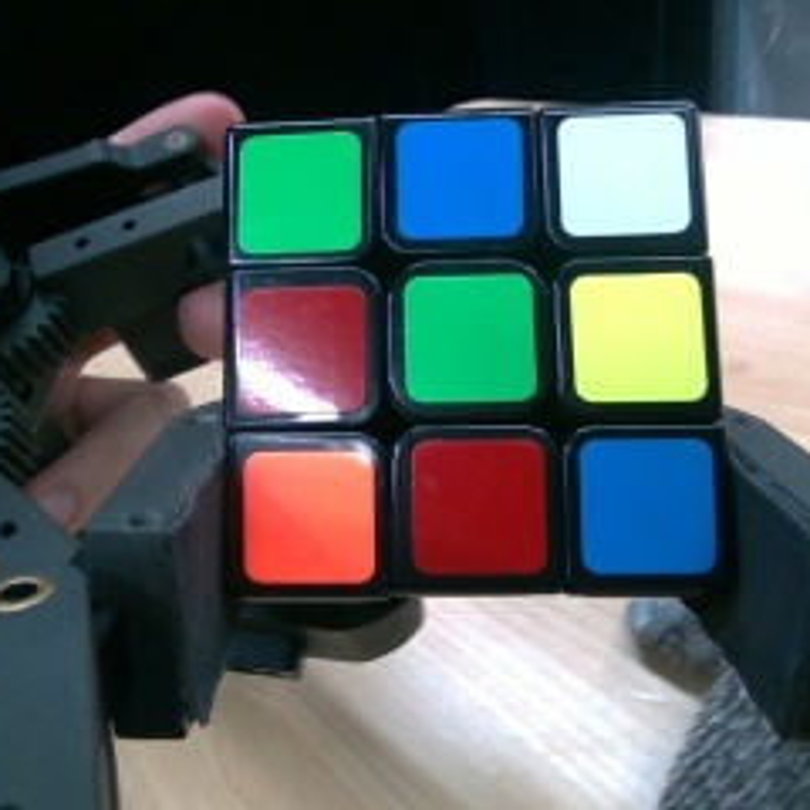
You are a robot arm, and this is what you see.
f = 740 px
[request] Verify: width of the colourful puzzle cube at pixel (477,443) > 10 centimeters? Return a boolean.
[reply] false
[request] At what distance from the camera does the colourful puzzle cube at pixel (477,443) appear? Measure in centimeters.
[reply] 8.6
